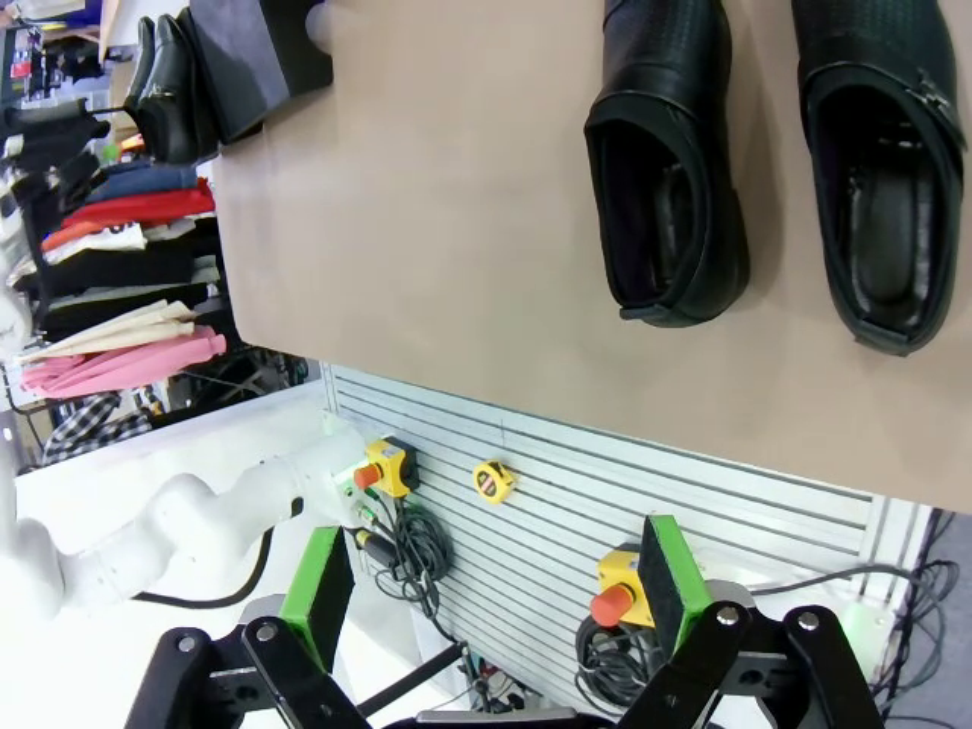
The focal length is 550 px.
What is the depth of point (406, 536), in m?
0.986
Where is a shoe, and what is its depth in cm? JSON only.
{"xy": [883, 128], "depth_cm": 17.3}
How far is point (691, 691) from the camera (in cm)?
7.5
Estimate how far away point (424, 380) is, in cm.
60.8
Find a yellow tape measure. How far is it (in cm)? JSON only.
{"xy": [491, 477], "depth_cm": 76.0}
